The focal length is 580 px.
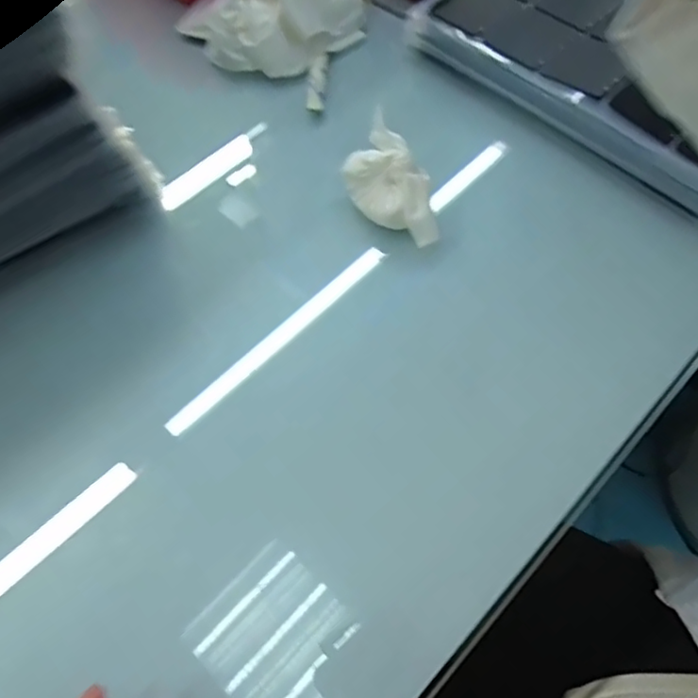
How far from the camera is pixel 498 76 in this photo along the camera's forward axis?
43.3cm

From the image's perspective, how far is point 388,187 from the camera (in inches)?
14.83

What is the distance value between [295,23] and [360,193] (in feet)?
0.574

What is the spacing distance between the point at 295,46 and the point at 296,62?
0.037 ft

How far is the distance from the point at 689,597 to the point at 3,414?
1.915ft

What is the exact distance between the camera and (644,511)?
712 millimetres

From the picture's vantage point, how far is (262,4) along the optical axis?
462 mm

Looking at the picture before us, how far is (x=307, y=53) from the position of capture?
0.466m

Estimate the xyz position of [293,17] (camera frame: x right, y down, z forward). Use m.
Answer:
(-0.043, -0.255, 0.460)

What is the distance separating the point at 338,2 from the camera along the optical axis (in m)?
0.479

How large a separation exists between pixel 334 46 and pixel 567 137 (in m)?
0.201

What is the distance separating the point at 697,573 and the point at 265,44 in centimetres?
49.7

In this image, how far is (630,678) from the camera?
0.353 meters

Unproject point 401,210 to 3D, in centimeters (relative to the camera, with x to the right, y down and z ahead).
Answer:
(3.3, -8.7, 37.3)

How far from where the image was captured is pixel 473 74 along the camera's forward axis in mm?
447

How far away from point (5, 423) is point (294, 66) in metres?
0.418

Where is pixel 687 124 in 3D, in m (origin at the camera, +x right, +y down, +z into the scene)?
(0.152, -0.100, 0.272)

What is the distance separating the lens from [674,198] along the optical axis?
0.391 meters
